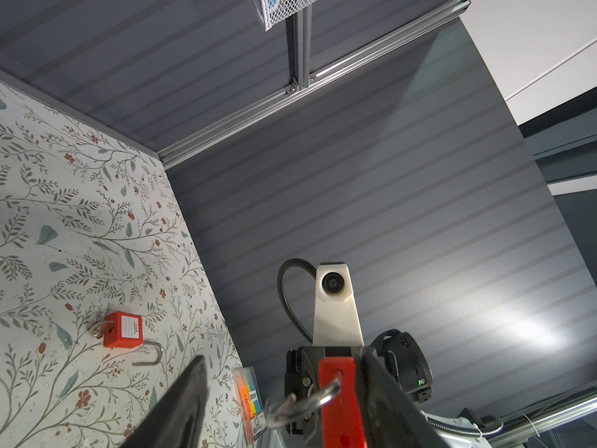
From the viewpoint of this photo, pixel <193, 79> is 0.525 meters away.
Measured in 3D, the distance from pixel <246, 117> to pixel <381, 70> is 0.404 meters.
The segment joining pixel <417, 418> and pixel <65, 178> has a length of 0.479 meters.
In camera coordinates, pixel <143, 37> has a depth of 0.393 meters.
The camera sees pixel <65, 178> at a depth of 0.346 meters.
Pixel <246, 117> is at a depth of 0.718 meters.
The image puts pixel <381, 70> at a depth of 0.733 meters.
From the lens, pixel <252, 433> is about 0.544 meters away.
